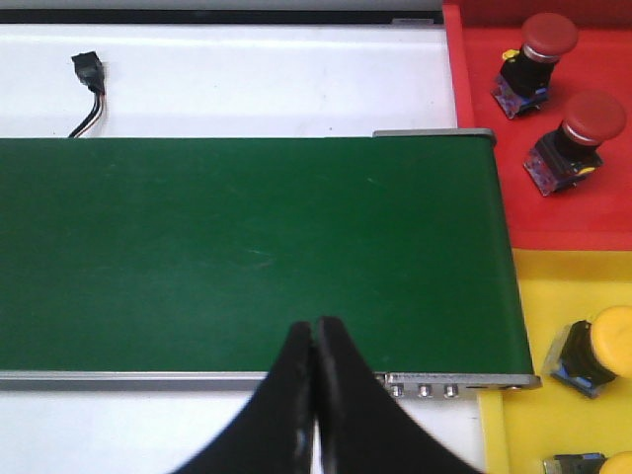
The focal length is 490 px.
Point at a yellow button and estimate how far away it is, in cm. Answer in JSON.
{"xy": [610, 330], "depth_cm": 25.4}
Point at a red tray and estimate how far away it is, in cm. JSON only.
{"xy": [589, 216], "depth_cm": 36.3}
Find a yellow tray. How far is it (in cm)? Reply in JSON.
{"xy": [529, 425], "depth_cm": 30.1}
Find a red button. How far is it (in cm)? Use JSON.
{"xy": [549, 34], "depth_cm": 34.2}
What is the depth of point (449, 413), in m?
0.31
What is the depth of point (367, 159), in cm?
31.2
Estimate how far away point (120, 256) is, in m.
0.29
